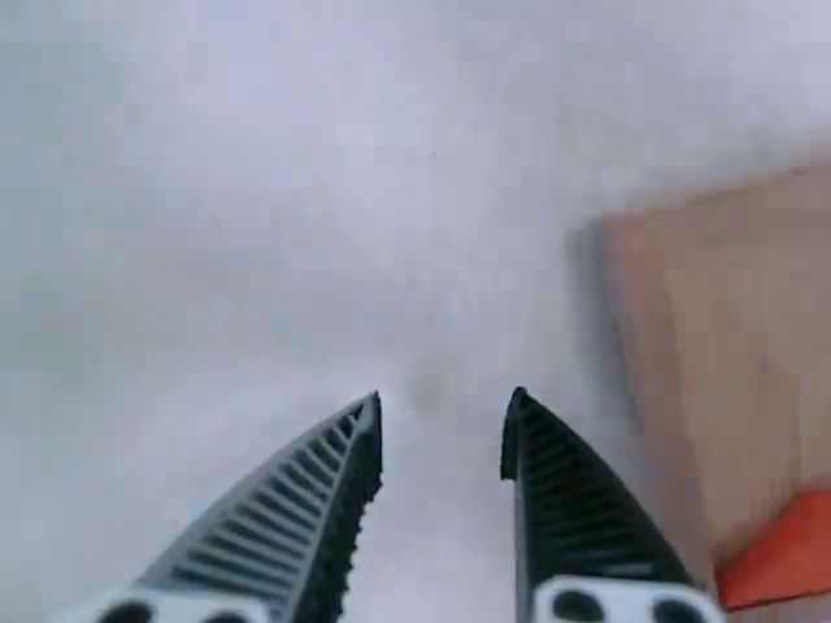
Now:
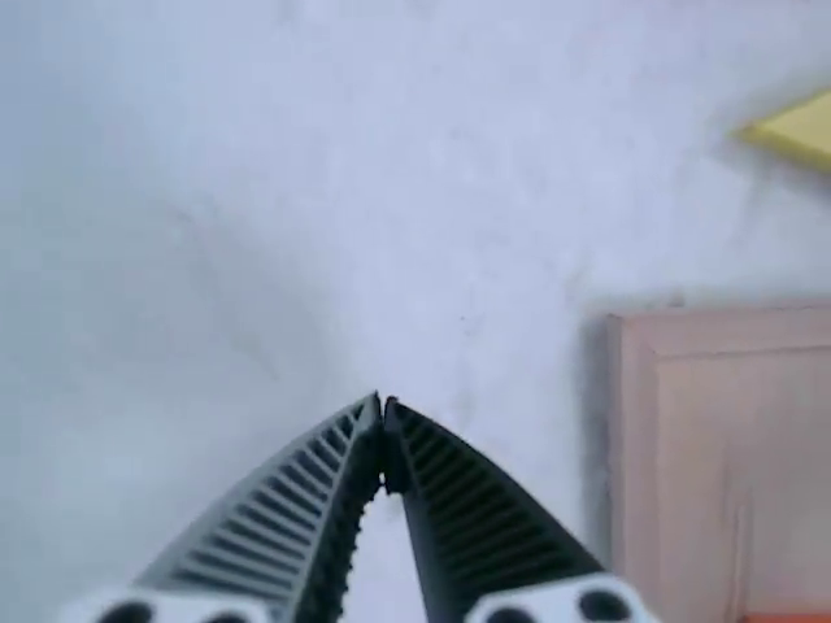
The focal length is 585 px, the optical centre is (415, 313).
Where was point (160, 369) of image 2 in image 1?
[71, 251]
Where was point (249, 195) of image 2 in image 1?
[124, 25]
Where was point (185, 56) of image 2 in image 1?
out of view
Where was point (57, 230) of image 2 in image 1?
out of view
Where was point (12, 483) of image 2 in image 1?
out of view
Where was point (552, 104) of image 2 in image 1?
out of view
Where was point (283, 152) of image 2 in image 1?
out of view
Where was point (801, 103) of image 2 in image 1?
out of view
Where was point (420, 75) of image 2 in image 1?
out of view
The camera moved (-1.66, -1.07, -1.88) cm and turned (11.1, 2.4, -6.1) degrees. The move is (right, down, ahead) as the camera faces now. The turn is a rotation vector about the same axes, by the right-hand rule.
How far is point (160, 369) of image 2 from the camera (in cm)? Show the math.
Same point in image 1: (71, 251)
Lens distortion: small
With the camera's turn undone = (71, 251) rotated by (-11.1, -2.4, 6.1) degrees = (43, 326)
Shift in x = 43 - 160 = -117 px
Pixels from centre = 43 - 415 = -372 px
Depth = (focal length * move right - pixels from centre * move ahead) / shift = (585 * (-1.66) - (-372) * (-1.88)) / (-117) = (-971.1 - 699.36) / (-117) = -1670.46 / (-117) = 14.3 cm
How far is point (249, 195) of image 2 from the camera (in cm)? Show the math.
Same point in image 1: (124, 25)
Lens distortion: small
With the camera's turn undone = (124, 25) rotated by (-11.1, -2.4, 6.1) degrees = (141, 123)
Shift in x = 141 - 249 = -108 px
Pixels from centre = 141 - 415 = -274 px
Depth = (focal length * move right - pixels from centre * move ahead) / shift = (585 * (-1.66) - (-274) * (-1.88)) / (-108) = (-971.1 - 515.12) / (-108) = -1486.22 / (-108) = 13.8 cm
